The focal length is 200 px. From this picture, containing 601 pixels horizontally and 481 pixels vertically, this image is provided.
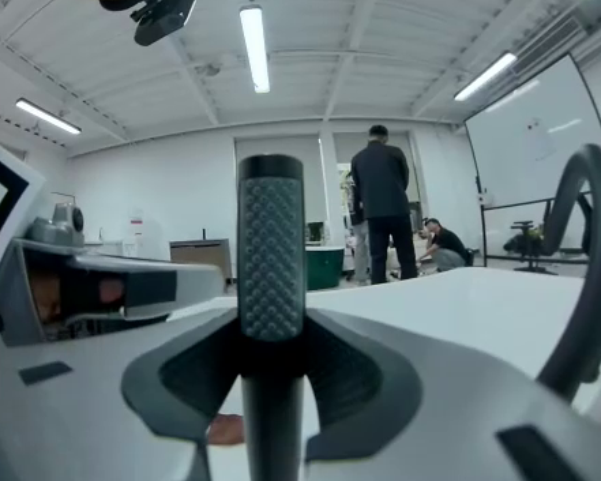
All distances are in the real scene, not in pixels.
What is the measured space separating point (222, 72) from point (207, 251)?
2366 millimetres

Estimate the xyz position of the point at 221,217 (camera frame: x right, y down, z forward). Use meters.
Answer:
(-1.288, -0.357, 3.183)

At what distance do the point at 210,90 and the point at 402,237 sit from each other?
298.5 cm

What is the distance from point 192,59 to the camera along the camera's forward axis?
61.90 inches

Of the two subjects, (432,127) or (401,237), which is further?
(432,127)

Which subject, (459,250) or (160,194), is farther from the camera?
(160,194)

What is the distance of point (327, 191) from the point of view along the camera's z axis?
134.43 inches

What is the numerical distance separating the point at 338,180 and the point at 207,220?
2.306 m

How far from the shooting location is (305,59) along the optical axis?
190.8 centimetres

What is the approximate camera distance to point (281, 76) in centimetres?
218.4

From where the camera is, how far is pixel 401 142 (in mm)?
3460

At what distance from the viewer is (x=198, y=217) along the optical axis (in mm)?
3119

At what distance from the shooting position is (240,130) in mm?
3076

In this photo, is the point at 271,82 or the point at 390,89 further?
the point at 390,89

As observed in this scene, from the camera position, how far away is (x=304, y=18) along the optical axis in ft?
4.308

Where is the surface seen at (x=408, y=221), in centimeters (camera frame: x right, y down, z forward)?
(88.8, -13.6, 162.0)

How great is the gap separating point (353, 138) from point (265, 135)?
159.9cm
